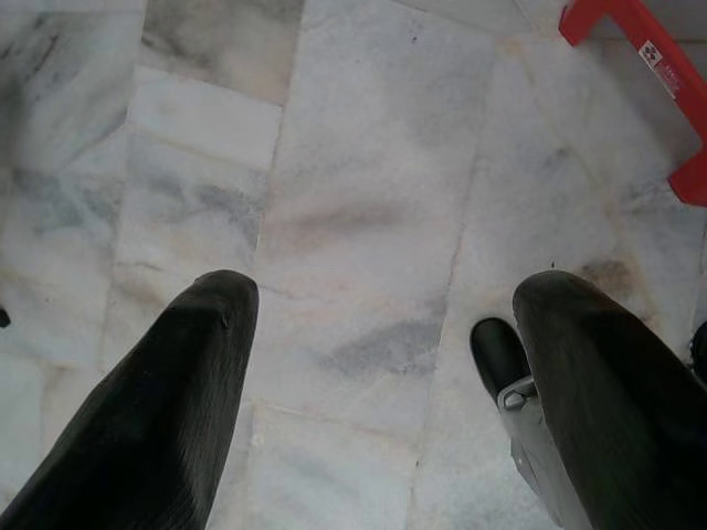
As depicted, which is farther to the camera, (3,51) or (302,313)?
(3,51)

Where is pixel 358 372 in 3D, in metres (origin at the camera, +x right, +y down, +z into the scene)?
(-0.001, 0.162, 0.699)

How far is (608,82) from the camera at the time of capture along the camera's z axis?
2.093 feet

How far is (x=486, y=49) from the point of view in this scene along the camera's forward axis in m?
0.68

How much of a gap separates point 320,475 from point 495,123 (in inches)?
23.82

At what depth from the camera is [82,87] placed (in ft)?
2.81

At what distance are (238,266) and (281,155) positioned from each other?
0.652ft

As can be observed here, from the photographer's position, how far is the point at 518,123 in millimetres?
662

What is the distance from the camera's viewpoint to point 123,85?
0.83 metres

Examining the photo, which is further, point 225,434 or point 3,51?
point 3,51

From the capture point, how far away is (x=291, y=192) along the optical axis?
0.73m

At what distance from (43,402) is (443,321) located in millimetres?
760

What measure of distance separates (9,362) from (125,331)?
275 mm

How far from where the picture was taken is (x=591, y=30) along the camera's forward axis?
0.65 m

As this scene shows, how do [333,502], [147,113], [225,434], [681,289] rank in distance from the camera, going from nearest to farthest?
[225,434] < [681,289] < [333,502] < [147,113]

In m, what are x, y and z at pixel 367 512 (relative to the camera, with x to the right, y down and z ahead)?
(0.012, 0.376, 0.691)

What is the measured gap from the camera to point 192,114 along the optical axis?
0.78 meters

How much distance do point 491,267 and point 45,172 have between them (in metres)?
0.85

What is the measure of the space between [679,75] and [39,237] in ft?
3.47

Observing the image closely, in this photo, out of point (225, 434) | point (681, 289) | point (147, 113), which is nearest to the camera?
point (225, 434)

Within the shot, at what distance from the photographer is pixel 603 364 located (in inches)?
2.71

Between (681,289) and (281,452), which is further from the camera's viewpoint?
(281,452)

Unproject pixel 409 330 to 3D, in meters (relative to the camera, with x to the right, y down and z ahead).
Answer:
(0.076, 0.095, 0.684)
